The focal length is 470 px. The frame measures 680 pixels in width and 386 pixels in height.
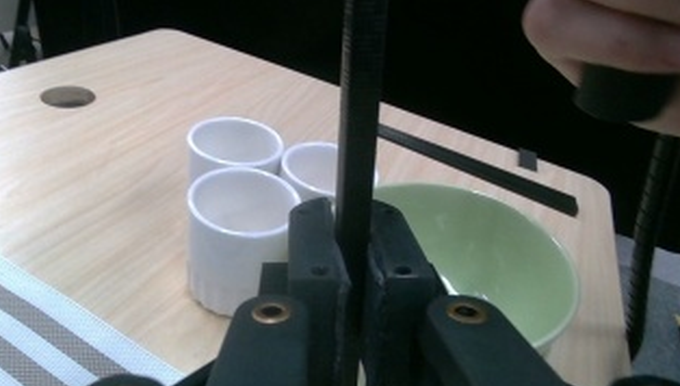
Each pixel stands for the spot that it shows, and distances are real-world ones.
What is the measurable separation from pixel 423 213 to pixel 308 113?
27.2 cm

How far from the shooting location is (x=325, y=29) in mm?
1158

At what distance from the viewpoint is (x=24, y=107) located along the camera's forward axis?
407mm

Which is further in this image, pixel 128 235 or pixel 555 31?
pixel 128 235

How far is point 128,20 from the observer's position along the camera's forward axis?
143.4cm

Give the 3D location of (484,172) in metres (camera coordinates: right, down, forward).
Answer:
(0.145, -0.020, 0.494)

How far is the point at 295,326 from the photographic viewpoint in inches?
2.65

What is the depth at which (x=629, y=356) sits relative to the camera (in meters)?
0.345

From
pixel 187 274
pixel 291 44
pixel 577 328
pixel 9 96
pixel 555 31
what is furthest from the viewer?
pixel 291 44

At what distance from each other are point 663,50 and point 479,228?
0.142 metres

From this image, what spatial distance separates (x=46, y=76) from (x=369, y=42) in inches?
19.74

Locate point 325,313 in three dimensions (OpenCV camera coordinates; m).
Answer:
(-0.002, 0.020, 0.077)

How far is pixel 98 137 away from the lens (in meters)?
0.392

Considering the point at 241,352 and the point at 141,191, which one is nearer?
the point at 241,352

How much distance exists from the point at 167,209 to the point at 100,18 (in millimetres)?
1335

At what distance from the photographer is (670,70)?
0.152 m

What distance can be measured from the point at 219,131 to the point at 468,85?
0.840m

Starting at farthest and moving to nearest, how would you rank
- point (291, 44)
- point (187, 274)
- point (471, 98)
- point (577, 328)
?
1. point (291, 44)
2. point (471, 98)
3. point (577, 328)
4. point (187, 274)

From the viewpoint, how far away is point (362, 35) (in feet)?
0.245

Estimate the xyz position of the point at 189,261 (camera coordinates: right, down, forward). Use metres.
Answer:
(-0.086, 0.039, 0.260)

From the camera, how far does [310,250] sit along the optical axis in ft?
0.281

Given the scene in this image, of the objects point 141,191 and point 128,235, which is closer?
point 128,235

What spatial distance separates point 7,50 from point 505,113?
1.854m
